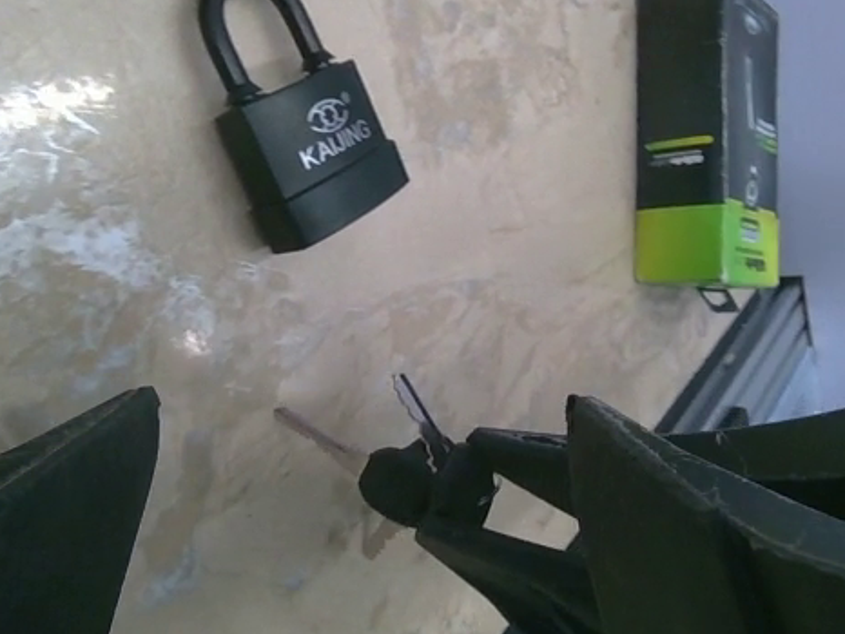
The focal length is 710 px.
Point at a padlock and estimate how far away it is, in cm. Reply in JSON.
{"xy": [310, 151], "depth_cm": 22.2}
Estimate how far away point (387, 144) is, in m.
0.247
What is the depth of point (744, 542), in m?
0.074
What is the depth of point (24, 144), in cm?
18.6
